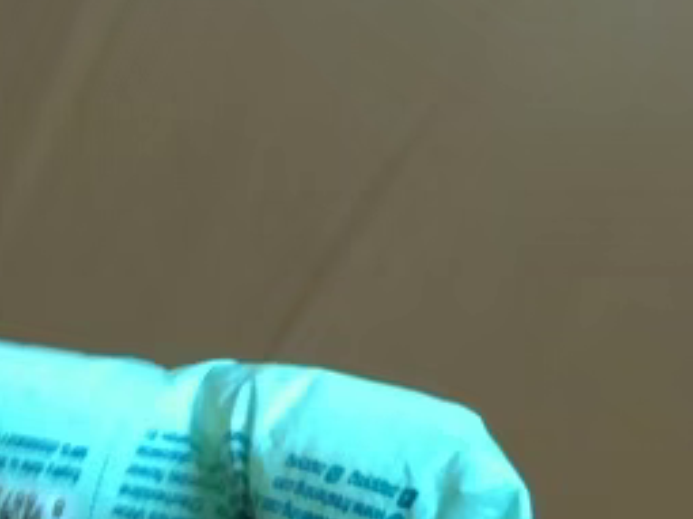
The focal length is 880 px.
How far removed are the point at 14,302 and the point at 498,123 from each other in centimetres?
24.1

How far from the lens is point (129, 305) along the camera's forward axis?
16.33 inches

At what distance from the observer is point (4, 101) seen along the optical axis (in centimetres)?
38.4

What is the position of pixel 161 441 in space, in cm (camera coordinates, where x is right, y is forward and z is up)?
(-1.9, 9.2, -1.9)

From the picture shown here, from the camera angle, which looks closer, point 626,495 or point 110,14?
point 110,14

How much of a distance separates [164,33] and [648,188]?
0.690 feet

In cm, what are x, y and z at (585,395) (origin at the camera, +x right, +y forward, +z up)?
(10.9, 40.3, -6.2)

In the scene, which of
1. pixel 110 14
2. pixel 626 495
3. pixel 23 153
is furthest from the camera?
pixel 626 495

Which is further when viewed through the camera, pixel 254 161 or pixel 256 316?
pixel 256 316

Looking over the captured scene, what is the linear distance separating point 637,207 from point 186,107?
0.639 ft

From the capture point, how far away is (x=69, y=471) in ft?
0.305

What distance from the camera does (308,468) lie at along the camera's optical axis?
0.080 meters

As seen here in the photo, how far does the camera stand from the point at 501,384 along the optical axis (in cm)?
40.7

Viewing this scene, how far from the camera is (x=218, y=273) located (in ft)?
1.323

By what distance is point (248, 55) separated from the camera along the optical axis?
1.193 feet

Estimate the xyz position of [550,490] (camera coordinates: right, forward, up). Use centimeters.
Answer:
(9.8, 42.4, -11.0)

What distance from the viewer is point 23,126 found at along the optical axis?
38.7 cm

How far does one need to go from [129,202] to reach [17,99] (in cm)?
6.5

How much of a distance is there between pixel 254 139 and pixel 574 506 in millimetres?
231

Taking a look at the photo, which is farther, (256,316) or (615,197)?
(256,316)

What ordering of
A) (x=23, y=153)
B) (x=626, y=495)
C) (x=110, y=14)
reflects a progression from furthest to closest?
1. (x=626, y=495)
2. (x=23, y=153)
3. (x=110, y=14)

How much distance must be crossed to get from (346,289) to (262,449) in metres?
0.316

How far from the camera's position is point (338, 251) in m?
0.392
